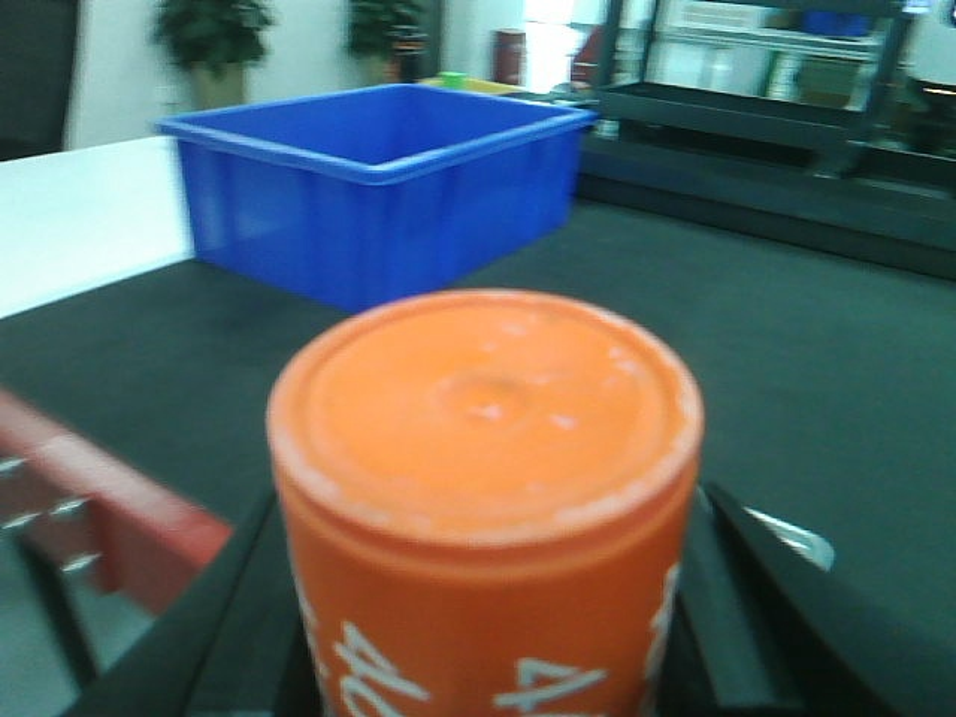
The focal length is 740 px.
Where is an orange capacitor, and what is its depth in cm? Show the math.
Position in the image: (486, 493)
Endpoints: (281, 502), (690, 502)
Size in the image = 690 - 281 = 409 px
Physical size ≈ 4.3 cm
Depth = focal length · physical size / size in the image = 740 · 4.3 / 409 = 7.8 cm
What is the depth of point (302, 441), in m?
0.08
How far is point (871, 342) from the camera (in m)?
0.82
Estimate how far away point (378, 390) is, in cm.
8.6
